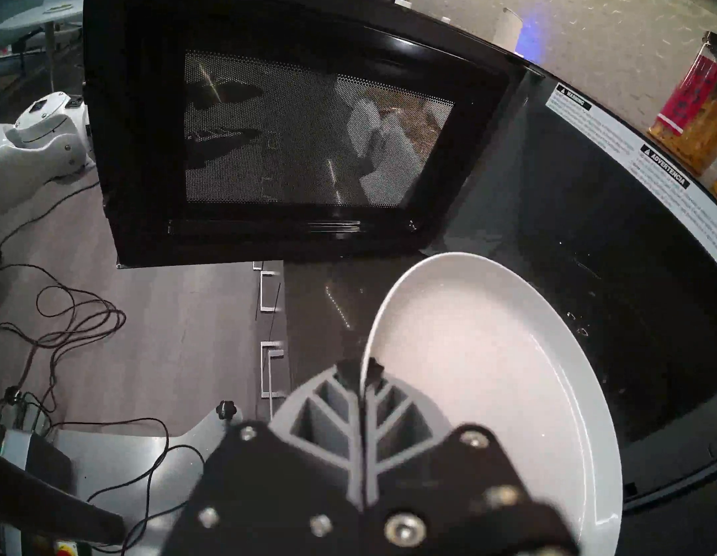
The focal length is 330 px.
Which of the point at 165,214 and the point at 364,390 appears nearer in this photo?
the point at 364,390

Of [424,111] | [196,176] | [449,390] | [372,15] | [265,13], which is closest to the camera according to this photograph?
[449,390]

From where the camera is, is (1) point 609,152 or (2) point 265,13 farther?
(1) point 609,152

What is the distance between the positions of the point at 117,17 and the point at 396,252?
41.4 cm

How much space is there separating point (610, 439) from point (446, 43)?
0.346m

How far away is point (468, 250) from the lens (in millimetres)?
489

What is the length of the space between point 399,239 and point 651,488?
39.1 centimetres

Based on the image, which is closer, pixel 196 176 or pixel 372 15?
pixel 372 15

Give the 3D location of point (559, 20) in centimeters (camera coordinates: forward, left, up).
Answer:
(65.4, -49.2, 63.1)

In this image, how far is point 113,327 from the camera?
3.645ft

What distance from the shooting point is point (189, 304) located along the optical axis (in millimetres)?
1274

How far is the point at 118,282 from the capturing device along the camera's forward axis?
1.245m

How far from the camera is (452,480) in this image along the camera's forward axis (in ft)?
0.198

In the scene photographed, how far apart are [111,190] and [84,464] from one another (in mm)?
944

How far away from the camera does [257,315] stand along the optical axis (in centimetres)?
131.7

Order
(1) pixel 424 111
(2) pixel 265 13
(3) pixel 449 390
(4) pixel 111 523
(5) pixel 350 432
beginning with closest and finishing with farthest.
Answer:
(5) pixel 350 432, (3) pixel 449 390, (2) pixel 265 13, (1) pixel 424 111, (4) pixel 111 523

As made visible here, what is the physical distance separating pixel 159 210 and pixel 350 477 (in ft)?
1.101

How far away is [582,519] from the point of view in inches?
6.01

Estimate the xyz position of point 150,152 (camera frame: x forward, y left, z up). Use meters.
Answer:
(0.266, 0.185, 0.112)

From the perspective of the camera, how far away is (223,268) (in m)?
1.445

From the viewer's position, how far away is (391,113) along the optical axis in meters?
0.334

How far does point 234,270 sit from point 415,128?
126.8 cm

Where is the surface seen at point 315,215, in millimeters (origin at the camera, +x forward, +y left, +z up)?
(403, 53, 79)
